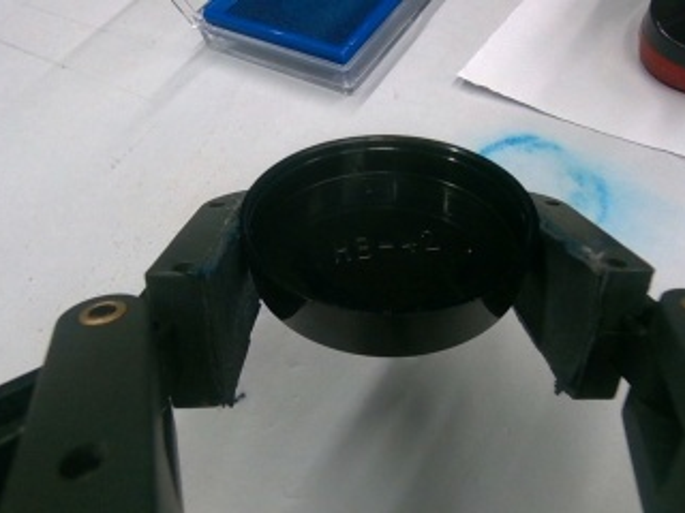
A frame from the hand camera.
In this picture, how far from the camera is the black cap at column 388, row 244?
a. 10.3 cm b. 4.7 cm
a. 10.3 cm
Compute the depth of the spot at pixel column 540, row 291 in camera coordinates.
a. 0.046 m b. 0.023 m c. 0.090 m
c. 0.090 m
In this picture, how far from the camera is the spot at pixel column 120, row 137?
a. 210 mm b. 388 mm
a. 210 mm
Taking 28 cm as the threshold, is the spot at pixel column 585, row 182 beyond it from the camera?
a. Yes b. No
b. No
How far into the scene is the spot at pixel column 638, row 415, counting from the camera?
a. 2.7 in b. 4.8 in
a. 2.7 in
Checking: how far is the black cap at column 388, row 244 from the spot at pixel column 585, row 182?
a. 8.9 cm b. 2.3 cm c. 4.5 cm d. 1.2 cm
a. 8.9 cm
